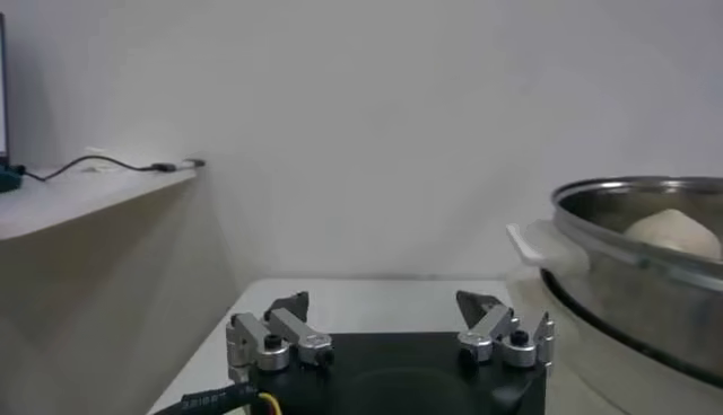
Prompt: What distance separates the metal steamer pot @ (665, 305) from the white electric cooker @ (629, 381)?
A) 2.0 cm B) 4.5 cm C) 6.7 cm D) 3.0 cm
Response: C)

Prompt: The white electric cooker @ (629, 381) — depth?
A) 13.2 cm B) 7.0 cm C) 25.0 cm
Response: C)

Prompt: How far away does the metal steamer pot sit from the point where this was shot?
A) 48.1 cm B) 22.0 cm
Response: B)

